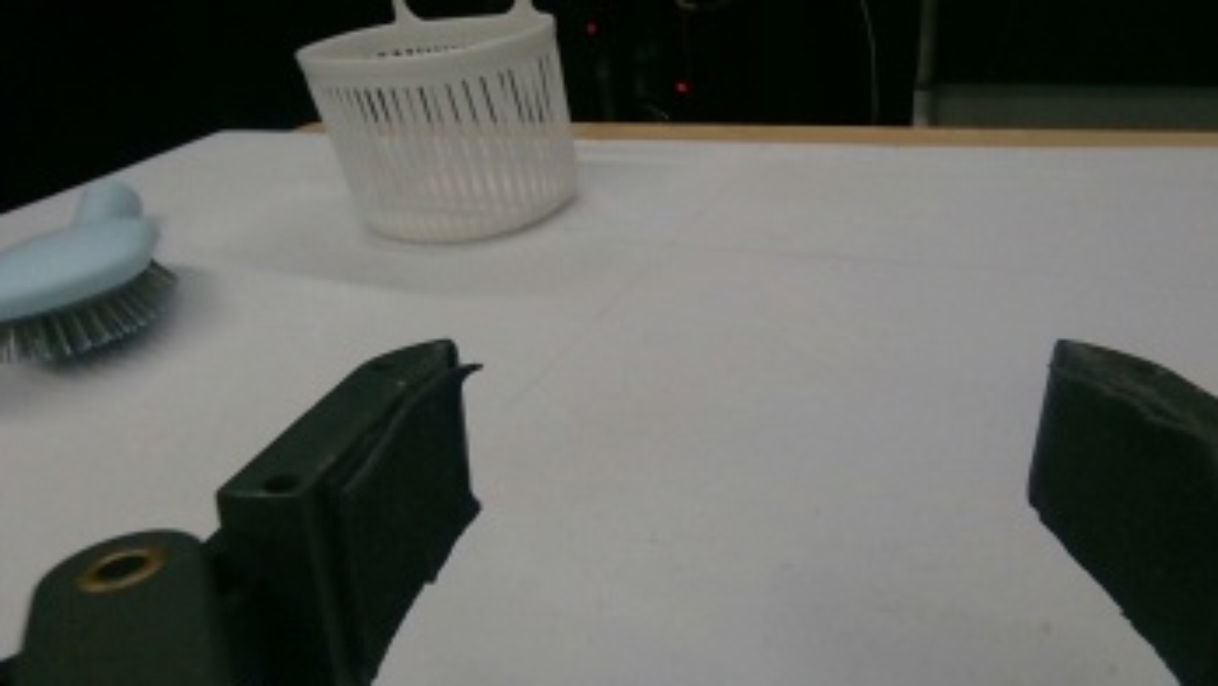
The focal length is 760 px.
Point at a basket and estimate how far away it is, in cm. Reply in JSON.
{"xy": [446, 131], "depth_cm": 35.5}
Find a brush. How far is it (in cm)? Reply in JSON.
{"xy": [61, 274], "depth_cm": 29.9}
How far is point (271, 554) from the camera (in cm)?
6.7
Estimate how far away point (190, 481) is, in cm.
24.9
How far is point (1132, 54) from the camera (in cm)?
143.1
